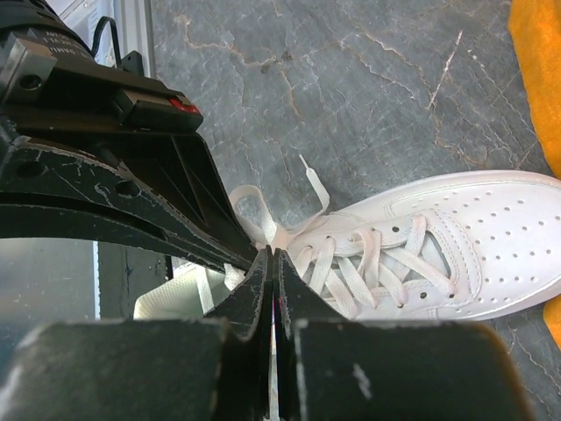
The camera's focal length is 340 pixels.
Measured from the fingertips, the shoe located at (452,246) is 10.2 cm away.
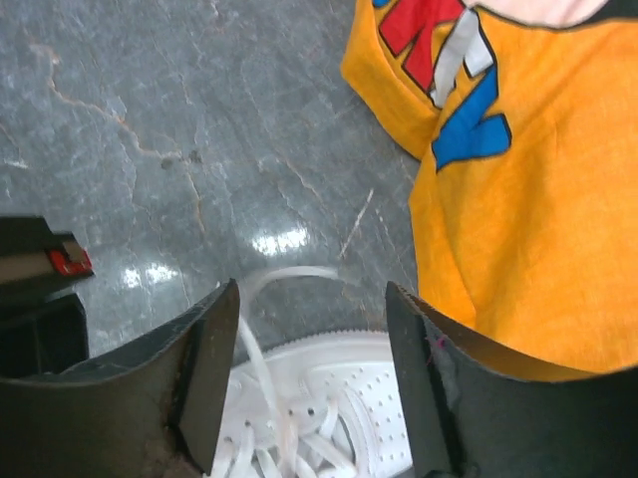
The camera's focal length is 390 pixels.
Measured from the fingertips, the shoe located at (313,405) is 12.3 cm away.
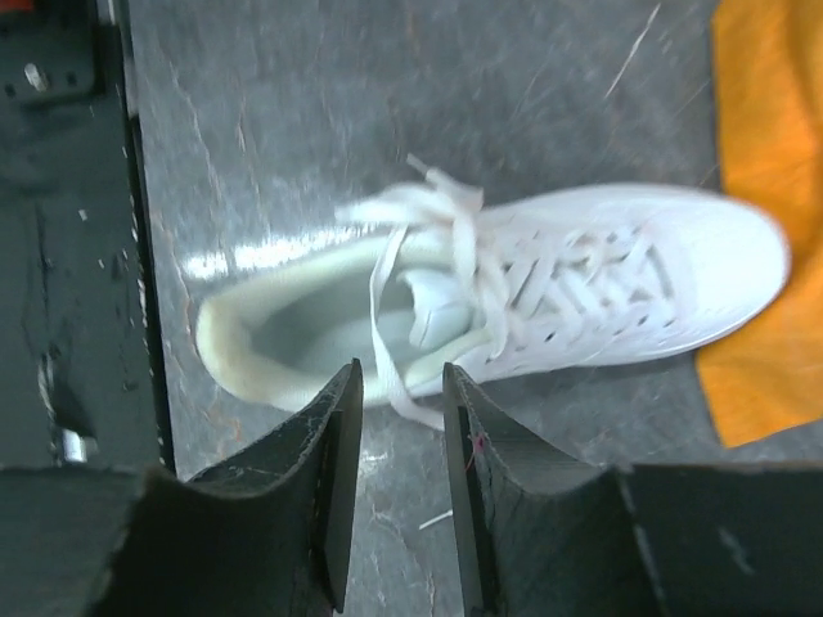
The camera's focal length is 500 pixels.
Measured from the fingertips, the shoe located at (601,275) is 10.9 cm away.
